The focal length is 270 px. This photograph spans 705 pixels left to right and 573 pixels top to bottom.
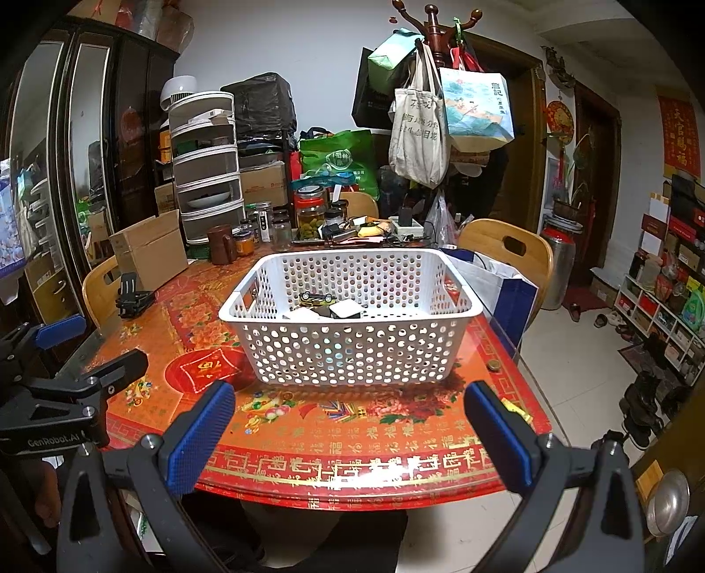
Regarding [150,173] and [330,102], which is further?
[330,102]

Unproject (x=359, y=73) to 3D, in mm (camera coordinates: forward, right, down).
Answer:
(825, 43, -953)

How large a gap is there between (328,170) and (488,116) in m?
0.806

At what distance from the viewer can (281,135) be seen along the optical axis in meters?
1.110

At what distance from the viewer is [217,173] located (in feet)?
2.452

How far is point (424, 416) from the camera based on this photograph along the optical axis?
12.09 inches

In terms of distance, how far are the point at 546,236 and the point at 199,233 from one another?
7.590 feet

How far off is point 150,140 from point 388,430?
169.3 centimetres

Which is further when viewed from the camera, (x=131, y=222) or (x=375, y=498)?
(x=131, y=222)

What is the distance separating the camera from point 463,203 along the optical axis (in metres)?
1.081

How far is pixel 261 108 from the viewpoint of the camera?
3.326 ft

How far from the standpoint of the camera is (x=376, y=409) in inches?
12.78

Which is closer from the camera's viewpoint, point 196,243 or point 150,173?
point 196,243

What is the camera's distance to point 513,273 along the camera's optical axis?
2.361 feet

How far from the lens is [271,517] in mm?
719

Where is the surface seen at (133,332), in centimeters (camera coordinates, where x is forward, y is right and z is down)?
(47.8, -50.0, 6.7)

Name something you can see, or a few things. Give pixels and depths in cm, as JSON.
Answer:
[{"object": "white box", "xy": [346, 309], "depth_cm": 45.5}, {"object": "coin-like disc", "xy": [494, 365], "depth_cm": 36.6}, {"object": "white perforated basket", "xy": [353, 353], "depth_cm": 30.2}, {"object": "black folding stand", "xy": [132, 295], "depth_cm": 52.4}, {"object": "red patterned table", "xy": [397, 432], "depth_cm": 29.2}, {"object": "small toy car", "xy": [315, 300], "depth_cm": 46.3}]

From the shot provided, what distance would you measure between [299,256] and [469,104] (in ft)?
2.778
